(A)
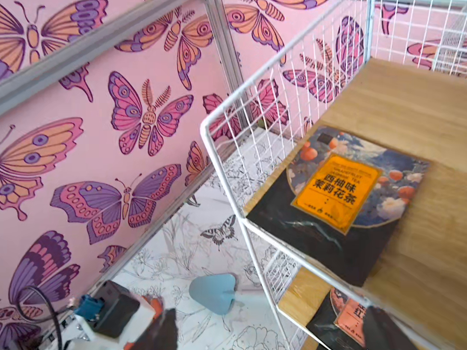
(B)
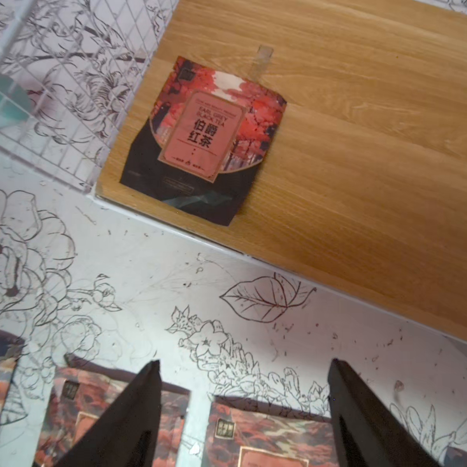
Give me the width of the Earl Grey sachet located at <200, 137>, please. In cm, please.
7.7 centimetres

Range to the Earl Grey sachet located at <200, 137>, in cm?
16.1 centimetres

